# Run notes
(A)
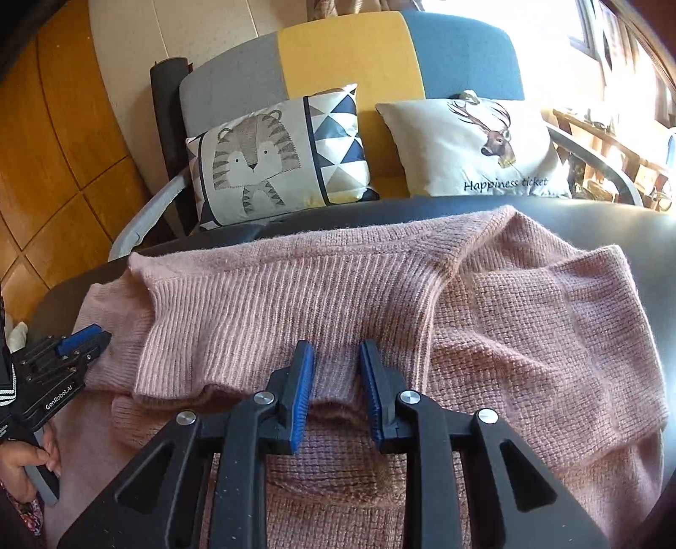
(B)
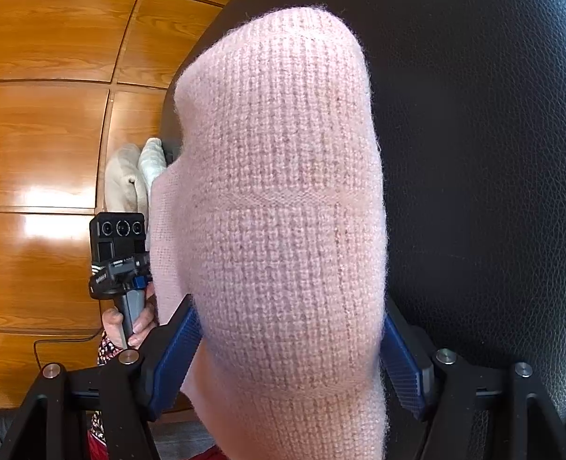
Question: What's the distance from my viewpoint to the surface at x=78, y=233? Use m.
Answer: 0.718 m

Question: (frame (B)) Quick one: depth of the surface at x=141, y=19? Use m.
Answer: 0.674 m

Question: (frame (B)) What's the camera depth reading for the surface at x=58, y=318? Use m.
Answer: 0.702 m

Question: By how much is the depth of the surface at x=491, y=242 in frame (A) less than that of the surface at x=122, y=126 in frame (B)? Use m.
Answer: 0.590 m

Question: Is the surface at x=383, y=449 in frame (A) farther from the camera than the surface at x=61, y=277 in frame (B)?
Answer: no

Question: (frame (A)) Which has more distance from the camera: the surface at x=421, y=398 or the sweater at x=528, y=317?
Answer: the sweater at x=528, y=317

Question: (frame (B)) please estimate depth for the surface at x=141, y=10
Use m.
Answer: 0.663 m

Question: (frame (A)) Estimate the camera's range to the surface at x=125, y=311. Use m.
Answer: 0.171 m

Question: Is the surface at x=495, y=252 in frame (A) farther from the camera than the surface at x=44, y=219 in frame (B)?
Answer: no

